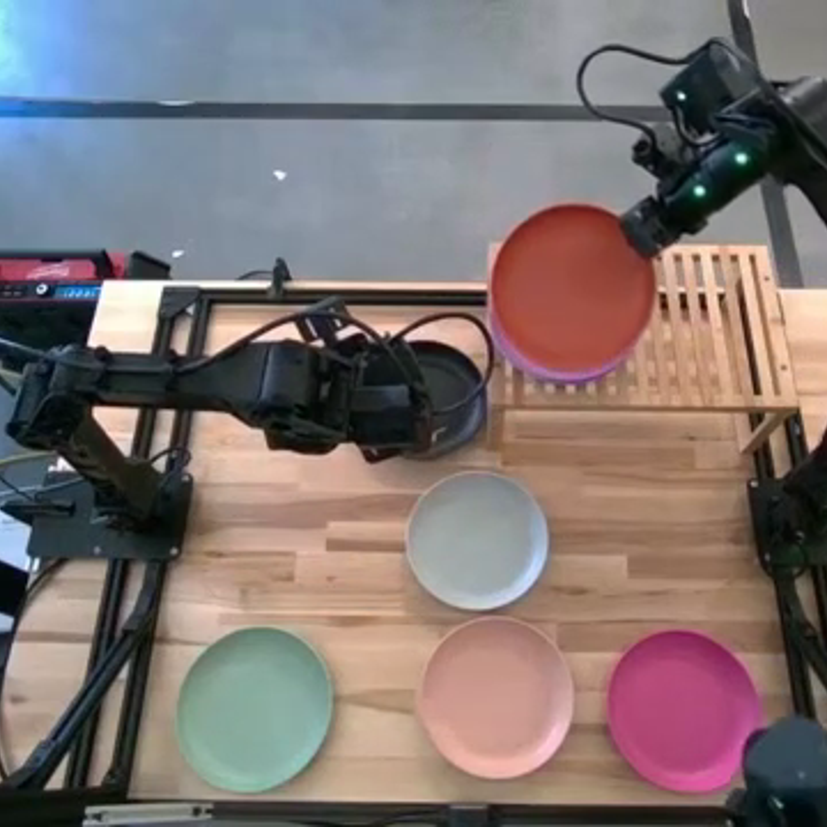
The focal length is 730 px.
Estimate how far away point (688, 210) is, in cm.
77.5
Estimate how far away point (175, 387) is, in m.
0.618
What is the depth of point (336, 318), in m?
0.739
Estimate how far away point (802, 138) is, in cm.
62.7
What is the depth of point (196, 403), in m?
0.627
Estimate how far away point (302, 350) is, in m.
0.622
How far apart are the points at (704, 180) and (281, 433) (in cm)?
48.9
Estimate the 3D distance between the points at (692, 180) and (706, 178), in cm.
1.7
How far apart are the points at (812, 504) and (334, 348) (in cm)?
61.8
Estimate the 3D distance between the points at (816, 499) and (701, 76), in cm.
51.7
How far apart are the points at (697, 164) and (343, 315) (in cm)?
39.3
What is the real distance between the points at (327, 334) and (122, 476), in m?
0.329
